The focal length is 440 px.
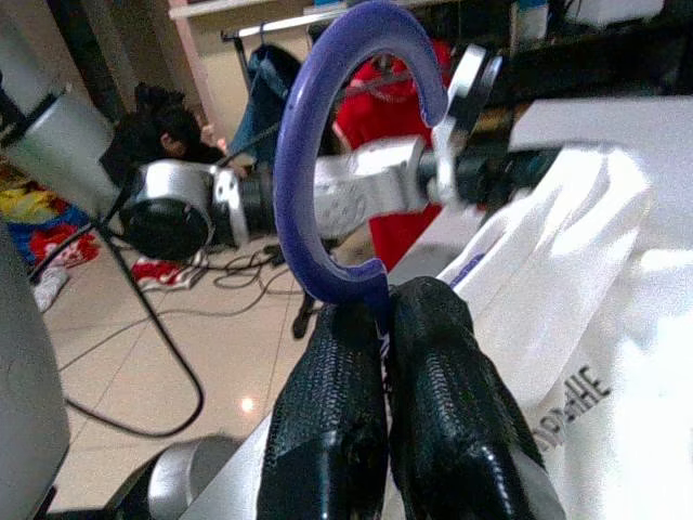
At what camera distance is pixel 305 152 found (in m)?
0.066

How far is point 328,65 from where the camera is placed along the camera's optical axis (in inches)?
2.63

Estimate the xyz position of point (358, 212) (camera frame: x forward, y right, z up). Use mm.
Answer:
(366, 11, 35)

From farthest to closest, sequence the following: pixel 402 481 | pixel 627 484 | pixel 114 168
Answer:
pixel 114 168 → pixel 627 484 → pixel 402 481

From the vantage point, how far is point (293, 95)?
66mm

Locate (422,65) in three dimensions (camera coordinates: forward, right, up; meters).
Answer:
(0.091, 0.016, 0.040)

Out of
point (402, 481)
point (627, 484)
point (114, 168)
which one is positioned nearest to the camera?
point (402, 481)

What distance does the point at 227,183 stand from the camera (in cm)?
34.3

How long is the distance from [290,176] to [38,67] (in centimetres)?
30.9

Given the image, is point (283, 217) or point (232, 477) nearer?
point (283, 217)

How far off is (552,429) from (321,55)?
0.229 metres

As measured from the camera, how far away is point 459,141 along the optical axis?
0.339 meters

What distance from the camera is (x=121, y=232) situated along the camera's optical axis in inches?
12.84

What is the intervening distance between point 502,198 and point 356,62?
292mm

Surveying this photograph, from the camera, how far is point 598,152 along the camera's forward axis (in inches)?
10.85

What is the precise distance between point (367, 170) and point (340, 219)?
45 millimetres

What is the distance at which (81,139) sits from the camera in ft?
0.976

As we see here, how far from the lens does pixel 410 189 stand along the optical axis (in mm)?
369

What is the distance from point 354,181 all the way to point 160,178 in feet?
0.480

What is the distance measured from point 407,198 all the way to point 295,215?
0.314 m

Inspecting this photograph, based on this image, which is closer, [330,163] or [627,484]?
[627,484]

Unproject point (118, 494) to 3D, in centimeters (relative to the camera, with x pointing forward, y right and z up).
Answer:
(38.8, -20.2, -21.2)

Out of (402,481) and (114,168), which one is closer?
(402,481)
